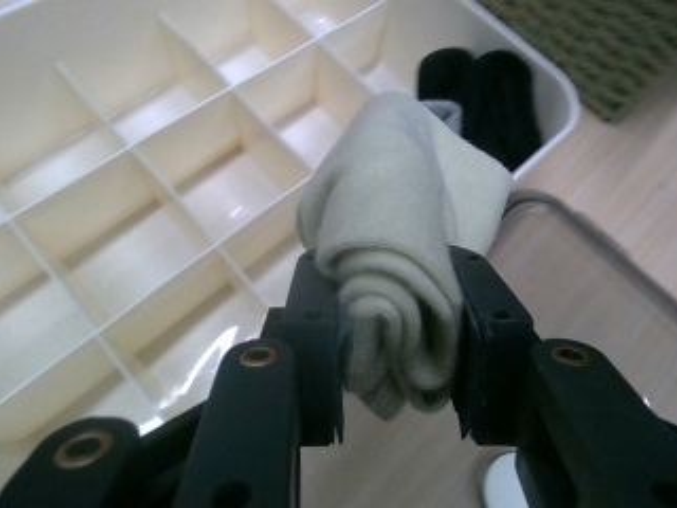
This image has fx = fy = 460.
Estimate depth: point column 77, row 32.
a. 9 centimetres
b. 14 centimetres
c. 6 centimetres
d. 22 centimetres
d.
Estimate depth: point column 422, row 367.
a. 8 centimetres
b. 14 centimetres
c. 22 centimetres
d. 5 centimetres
a.
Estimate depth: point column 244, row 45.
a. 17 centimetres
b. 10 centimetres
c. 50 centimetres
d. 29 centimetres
d.
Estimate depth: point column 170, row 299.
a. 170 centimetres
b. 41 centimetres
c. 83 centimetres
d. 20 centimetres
d.
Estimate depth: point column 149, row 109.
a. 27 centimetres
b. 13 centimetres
a.
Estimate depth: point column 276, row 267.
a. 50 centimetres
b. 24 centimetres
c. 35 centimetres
b.
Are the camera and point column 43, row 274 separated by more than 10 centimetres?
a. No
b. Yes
b.
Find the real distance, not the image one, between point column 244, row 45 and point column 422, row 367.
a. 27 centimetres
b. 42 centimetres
a.
